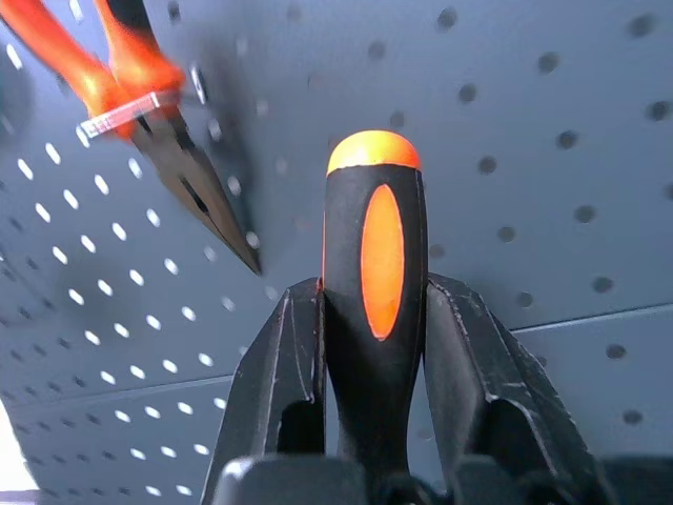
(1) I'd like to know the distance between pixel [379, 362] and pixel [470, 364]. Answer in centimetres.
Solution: 2.2 cm
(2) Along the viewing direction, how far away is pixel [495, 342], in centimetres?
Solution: 7.0 cm
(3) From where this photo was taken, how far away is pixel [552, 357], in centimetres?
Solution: 18.9 cm
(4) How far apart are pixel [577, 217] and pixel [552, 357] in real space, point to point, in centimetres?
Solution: 6.6 cm
